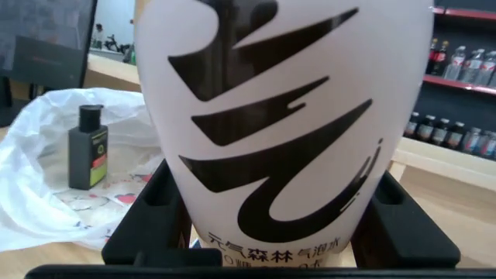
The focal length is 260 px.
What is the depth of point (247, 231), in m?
0.073
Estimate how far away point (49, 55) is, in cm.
62.4
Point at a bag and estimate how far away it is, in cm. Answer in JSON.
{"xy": [50, 213], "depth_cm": 33.4}
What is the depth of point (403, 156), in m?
0.394
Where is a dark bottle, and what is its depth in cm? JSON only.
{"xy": [88, 136], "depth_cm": 41.2}
